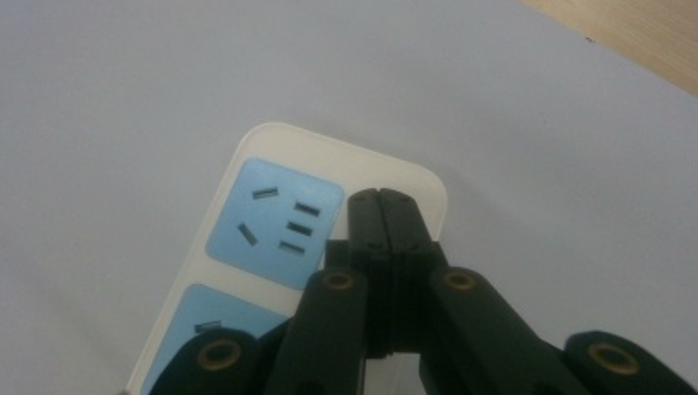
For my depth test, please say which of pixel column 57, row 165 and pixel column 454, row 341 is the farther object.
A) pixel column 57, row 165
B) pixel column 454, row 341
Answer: A
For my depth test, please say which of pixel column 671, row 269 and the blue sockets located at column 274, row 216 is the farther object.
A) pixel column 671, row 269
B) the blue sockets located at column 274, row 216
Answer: A
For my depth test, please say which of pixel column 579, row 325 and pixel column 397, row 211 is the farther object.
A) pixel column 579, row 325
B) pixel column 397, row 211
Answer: A
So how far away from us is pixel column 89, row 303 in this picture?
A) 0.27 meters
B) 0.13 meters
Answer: B
